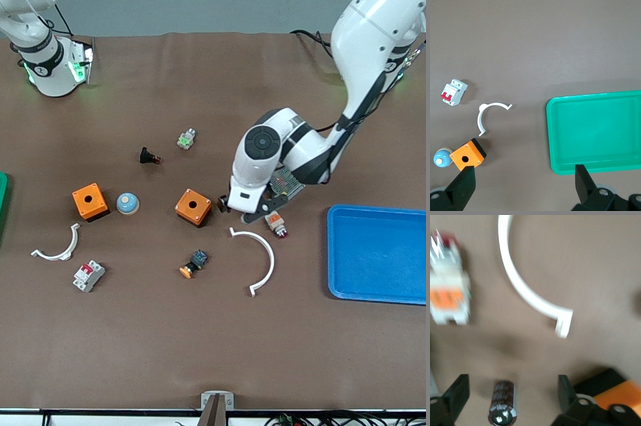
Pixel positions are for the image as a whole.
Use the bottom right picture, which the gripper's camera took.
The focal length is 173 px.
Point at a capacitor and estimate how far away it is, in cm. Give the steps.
Position in the image: (503, 404)
Opposite edges: (491, 403), (516, 403)
Apparent size = 516 - 491 = 25 px
True size ≈ 2.6 cm
Distance from the camera = focal length × true size / apparent size = 173 × 2.6 / 25 = 18.0 cm
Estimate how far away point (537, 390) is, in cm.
21.7
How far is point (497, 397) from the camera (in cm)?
18.2
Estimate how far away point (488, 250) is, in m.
0.18
